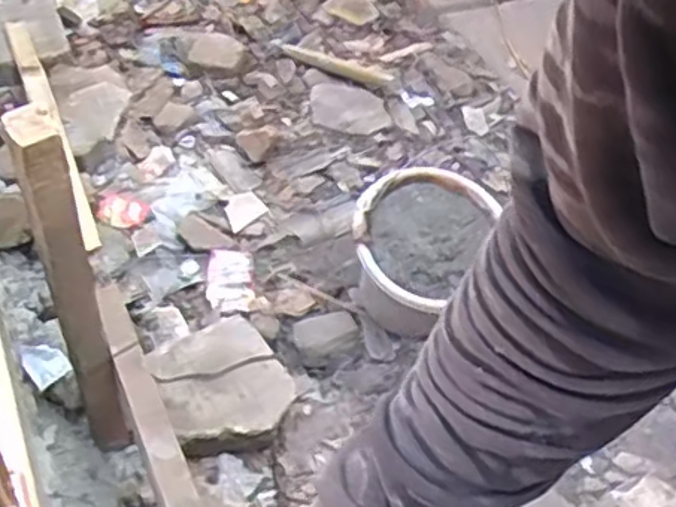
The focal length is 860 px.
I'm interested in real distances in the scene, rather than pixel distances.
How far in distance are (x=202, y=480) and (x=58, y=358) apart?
9.99 inches

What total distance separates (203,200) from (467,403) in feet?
3.71

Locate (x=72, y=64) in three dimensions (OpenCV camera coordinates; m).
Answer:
(-0.516, -0.367, 1.650)

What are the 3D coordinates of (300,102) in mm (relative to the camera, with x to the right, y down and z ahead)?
(-76, -307, 1742)

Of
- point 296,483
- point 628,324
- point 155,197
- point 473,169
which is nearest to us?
point 628,324

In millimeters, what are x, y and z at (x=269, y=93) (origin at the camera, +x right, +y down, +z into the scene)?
(-139, -326, 1740)

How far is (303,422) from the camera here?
4.057 feet

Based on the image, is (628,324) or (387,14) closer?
(628,324)

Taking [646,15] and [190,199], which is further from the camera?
[190,199]

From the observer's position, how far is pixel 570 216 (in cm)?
37.6

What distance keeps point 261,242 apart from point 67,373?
44.3 cm

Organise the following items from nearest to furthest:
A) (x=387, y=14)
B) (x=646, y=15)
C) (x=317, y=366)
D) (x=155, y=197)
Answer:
(x=646, y=15)
(x=317, y=366)
(x=155, y=197)
(x=387, y=14)

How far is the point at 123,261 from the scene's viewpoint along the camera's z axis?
136.5cm

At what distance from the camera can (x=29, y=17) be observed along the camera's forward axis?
1717mm

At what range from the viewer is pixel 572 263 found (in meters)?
0.39

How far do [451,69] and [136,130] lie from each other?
73.4 centimetres

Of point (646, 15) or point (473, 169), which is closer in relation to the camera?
point (646, 15)

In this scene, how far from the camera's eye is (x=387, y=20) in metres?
2.04

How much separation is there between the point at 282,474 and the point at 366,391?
0.620 feet

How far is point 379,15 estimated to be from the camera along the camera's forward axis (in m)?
2.05

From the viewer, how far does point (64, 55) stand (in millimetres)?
1645

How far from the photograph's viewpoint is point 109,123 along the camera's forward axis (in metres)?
1.60

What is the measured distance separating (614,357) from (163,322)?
1019 mm
